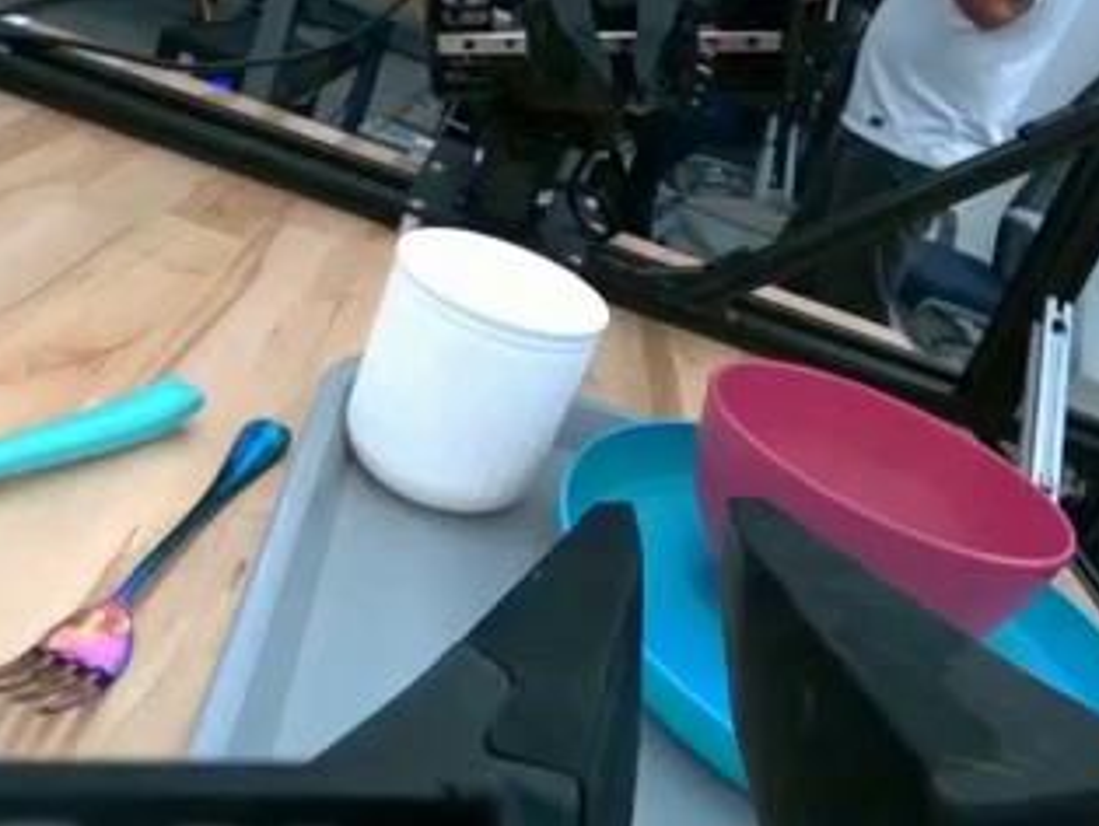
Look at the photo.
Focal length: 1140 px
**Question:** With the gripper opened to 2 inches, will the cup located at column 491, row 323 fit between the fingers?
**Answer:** no

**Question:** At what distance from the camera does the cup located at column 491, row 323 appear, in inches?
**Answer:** 16.2 inches

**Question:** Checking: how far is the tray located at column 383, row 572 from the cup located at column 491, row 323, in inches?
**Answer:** 3.8 inches

